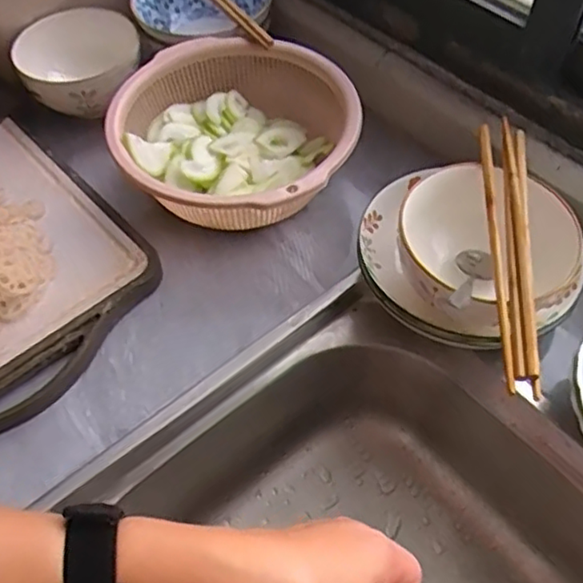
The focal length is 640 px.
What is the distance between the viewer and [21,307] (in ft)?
1.704

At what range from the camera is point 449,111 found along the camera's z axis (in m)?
0.614

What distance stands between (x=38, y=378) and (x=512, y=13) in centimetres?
47.6

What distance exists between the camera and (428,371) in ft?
1.805

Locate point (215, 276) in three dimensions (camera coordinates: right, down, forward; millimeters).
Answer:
(-66, -13, 562)

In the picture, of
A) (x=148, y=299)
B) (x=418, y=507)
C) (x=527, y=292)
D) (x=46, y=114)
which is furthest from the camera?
(x=46, y=114)

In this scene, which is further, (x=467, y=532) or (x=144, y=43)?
(x=144, y=43)

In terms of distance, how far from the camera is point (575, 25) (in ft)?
1.601

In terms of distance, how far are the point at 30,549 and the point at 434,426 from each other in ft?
1.340

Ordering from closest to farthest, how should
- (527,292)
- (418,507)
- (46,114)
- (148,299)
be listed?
(527,292) < (148,299) < (418,507) < (46,114)

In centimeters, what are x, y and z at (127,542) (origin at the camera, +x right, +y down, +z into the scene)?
(-6.9, 10.5, 26.6)

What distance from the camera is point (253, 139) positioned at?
1.995ft

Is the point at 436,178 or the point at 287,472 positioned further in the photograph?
the point at 287,472

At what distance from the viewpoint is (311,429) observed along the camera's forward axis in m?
0.592

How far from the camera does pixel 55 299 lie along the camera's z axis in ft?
1.726

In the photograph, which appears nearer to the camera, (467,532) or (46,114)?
(467,532)

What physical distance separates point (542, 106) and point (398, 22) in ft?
0.524

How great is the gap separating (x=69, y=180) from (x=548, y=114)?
0.436 m

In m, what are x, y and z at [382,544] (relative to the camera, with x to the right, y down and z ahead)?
(0.044, 0.124, 0.313)

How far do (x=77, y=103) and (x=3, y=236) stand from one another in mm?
172

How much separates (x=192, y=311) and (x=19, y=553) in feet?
0.989

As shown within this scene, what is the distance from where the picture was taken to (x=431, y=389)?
22.12 inches

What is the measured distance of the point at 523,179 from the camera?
1.570ft
